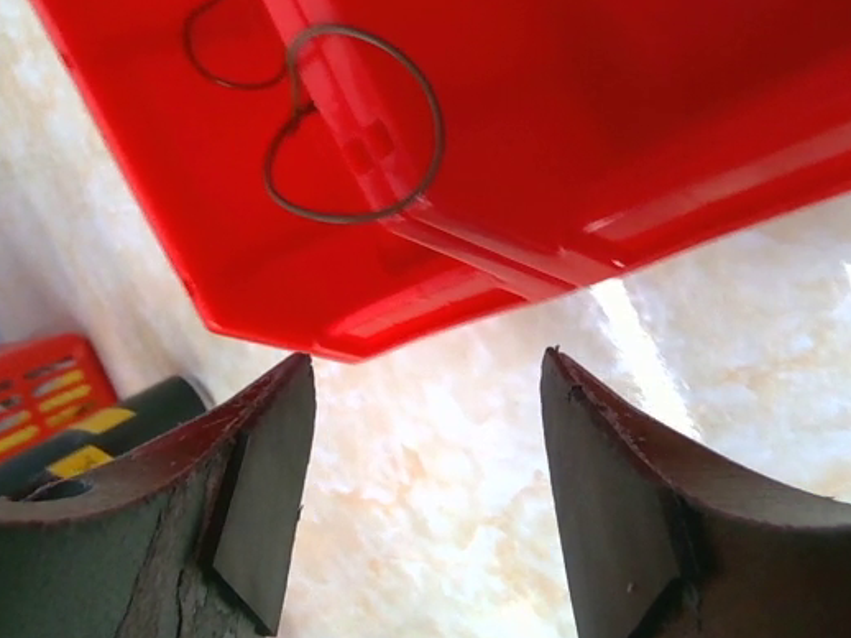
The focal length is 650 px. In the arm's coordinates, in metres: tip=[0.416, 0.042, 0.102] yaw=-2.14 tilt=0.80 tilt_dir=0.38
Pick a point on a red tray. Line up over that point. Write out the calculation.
Red tray: pixel (610, 74)
Spot straight below the gripper: (528, 301)
Error right in the image ≈ -0.001 m
Error up in the image ≈ 0.057 m
Image right, in the arm's axes = (cos(yaw), sin(yaw)) = (cos(-2.14), sin(-2.14)) = (-0.539, -0.842)
Image up, in the arm's axes = (-sin(yaw), cos(yaw)) = (0.842, -0.539)
Move = error right × image right + error up × image up = -0.001 × (-0.539, -0.842) + 0.057 × (0.842, -0.539) = (0.049, -0.030) m
New position = tip + move = (0.416, 0.042) + (0.049, -0.030) = (0.465, 0.012) m
Distance to move = √(0.049² + (-0.030)²) = 0.057 m
Lined up before moving (within 0.02 m)? 0.057 ≥ 0.02, so no
